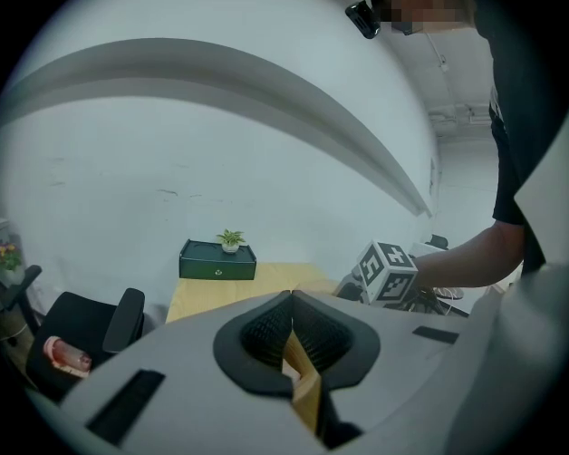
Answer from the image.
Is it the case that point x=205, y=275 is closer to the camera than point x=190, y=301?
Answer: no
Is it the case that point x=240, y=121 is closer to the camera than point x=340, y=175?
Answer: yes
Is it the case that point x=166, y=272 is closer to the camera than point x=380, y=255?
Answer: no
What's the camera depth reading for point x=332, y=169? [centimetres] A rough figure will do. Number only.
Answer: 69
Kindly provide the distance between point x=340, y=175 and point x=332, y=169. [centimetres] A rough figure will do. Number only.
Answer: 7
